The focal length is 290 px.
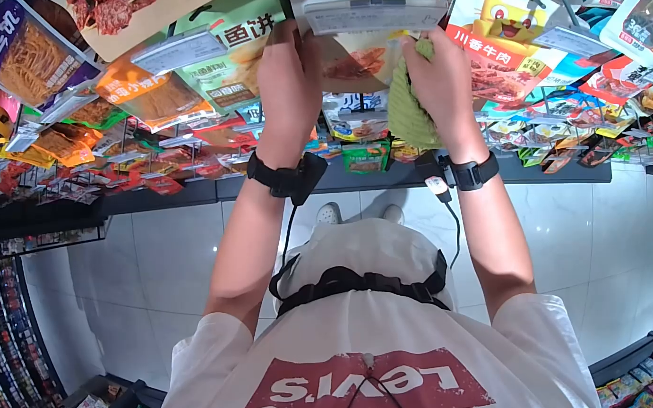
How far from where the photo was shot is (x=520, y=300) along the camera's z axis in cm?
29.3

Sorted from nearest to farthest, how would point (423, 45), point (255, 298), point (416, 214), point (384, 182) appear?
point (423, 45)
point (255, 298)
point (384, 182)
point (416, 214)

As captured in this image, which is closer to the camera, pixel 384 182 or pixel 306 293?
pixel 306 293

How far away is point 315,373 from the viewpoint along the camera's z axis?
23.3 centimetres

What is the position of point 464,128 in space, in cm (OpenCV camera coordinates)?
(15.5, -8.9, 29.7)

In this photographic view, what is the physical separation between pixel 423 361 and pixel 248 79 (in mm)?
403

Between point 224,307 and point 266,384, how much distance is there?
158mm

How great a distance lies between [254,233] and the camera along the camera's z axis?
35.4 cm

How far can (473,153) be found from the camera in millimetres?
304

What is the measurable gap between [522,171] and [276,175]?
1.443m

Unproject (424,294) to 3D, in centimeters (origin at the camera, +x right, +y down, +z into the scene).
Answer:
(14.6, 13.7, 40.4)

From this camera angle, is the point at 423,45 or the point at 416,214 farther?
the point at 416,214

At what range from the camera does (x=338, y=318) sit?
0.320m

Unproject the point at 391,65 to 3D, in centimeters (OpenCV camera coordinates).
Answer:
(8.5, -19.3, 36.1)

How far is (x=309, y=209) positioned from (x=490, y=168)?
1.290 m

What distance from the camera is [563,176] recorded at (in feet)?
3.796

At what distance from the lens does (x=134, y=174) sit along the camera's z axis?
1119 millimetres

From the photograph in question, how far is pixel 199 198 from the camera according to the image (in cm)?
158.5

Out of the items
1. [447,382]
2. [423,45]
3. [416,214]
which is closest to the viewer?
[447,382]

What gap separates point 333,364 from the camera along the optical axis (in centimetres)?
24.1

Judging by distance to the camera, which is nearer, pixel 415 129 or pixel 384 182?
pixel 415 129

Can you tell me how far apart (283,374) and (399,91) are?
363 mm

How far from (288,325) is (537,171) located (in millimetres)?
1504
